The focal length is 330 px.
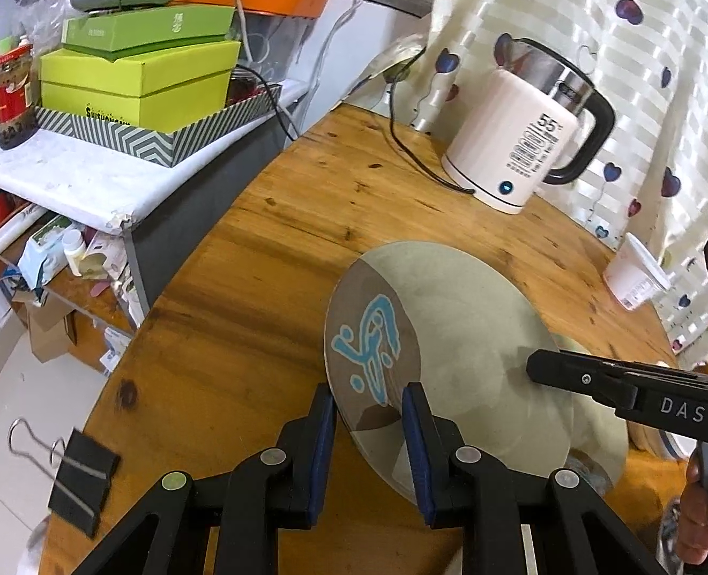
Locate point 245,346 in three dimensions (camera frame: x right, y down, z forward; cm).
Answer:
(-6.3, 3.3, 18.1)

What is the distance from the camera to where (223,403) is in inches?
6.13

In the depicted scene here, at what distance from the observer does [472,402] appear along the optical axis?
0.144 m

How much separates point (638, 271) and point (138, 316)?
76.8cm

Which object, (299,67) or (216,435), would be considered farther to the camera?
(299,67)

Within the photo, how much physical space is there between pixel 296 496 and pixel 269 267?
6.98 inches

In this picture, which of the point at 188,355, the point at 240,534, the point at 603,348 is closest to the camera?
the point at 240,534

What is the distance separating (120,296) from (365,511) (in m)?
0.494

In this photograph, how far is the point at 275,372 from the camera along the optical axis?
6.97 inches

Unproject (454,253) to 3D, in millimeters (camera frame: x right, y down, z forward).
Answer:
(59, -20, 187)

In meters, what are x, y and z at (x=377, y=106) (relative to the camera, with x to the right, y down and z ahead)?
(0.041, -0.337, 0.544)

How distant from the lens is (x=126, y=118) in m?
0.233

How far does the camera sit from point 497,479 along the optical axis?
2.42 inches

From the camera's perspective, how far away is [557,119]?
1.028 ft

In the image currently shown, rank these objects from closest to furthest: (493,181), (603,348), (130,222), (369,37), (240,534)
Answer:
1. (240,534)
2. (130,222)
3. (603,348)
4. (493,181)
5. (369,37)

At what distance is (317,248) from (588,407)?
0.272 m

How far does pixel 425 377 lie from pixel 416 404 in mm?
45

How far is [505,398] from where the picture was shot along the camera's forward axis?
150 mm

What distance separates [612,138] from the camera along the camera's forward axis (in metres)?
0.463

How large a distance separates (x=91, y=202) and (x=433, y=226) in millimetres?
328

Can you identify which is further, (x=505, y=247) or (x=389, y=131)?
(x=389, y=131)

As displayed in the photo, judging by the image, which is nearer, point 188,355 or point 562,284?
point 188,355

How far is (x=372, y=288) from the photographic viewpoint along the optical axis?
153 mm
